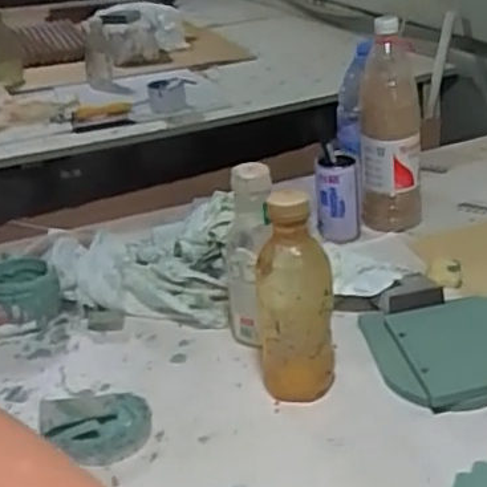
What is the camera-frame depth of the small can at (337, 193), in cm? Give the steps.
Edges: (332, 144), (337, 244)
Physical size parallel to the image plane ≈ 14.6 cm
Apparent size = √((337 − 332)² + (244 − 144)²) = 100 px
Focal length ≈ 760 px
Depth = focal length × physical size ÷ apparent size = 760 × 14.6 ÷ 100 = 111.0 cm
